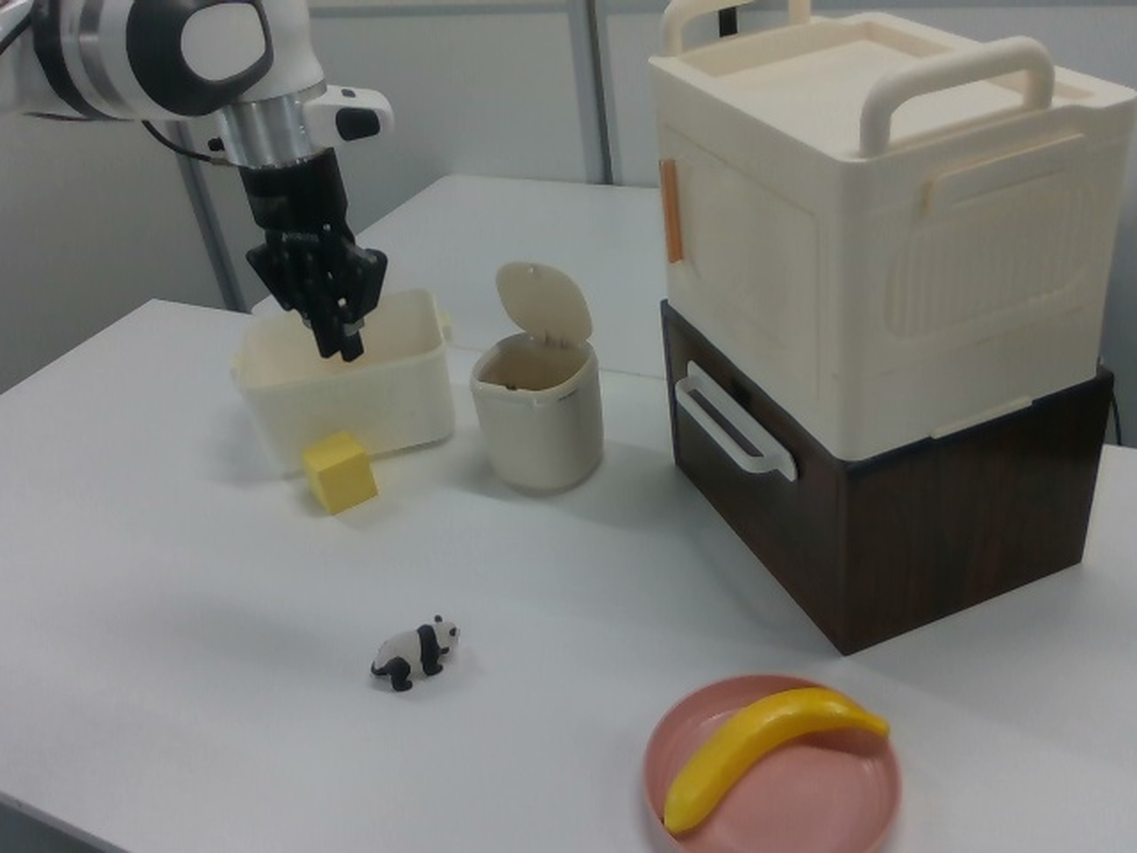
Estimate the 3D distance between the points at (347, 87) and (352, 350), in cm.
21.2
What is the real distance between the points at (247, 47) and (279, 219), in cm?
14.3
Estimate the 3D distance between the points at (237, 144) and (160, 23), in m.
0.132
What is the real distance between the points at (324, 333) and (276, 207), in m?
0.134
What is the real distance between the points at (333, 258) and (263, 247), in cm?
8.3
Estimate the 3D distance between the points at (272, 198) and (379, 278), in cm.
10.3
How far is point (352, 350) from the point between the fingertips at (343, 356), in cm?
2.4
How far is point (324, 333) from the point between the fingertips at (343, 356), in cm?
2.6
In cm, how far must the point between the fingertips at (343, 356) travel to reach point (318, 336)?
2.7
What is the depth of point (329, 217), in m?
0.840
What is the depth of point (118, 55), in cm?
67.6
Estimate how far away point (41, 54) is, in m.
0.710
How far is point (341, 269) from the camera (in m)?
0.872
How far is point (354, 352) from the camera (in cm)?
91.1
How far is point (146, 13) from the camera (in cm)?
67.0
